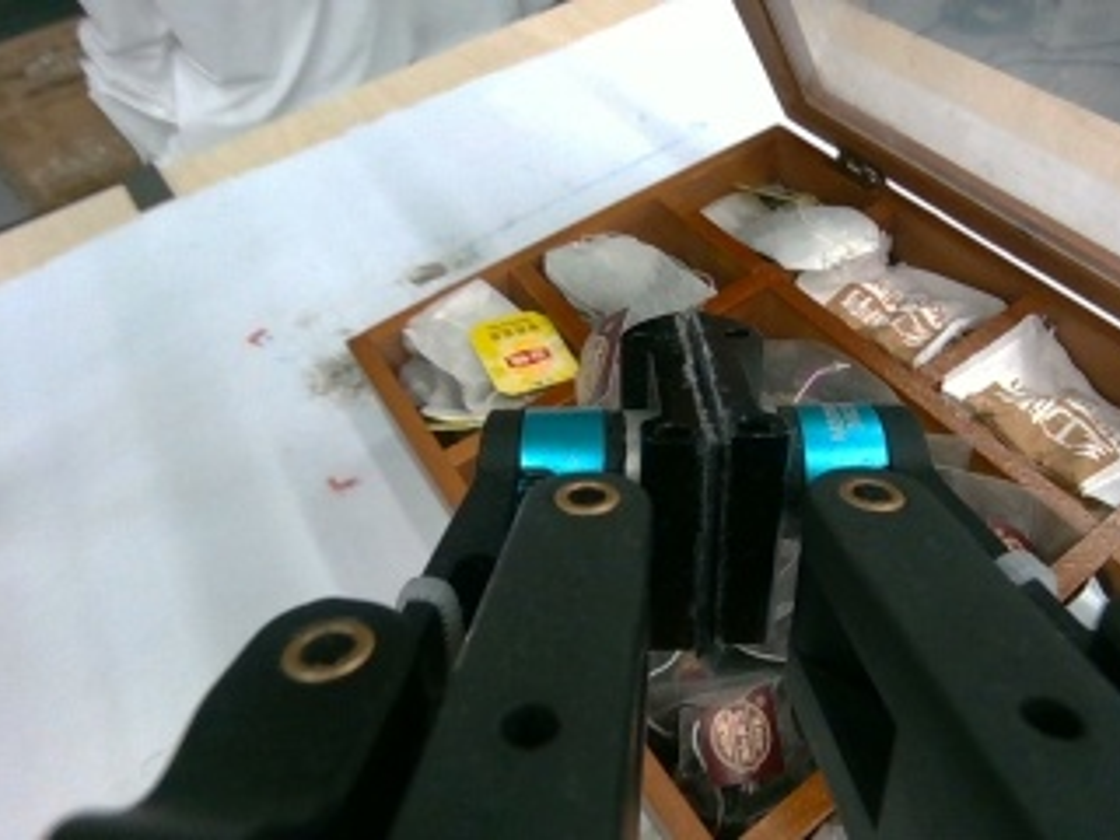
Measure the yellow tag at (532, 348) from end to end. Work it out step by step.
Physical size ≈ 2.6 cm
Edges: (483, 365), (560, 340)
Size in the image = sqrt((560 - 483)^2 + (365 - 340)^2) = 81 px
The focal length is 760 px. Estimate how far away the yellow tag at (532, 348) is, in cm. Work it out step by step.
Distance from the camera = focal length * physical size / size in the image = 760 * 2.6 / 81 = 24.4 cm
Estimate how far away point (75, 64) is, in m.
1.477
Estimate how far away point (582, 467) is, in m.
0.092
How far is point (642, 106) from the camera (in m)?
0.423
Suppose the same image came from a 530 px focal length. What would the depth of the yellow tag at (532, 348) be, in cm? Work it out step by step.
Distance from the camera = focal length * physical size / size in the image = 530 * 2.6 / 81 = 17.0 cm
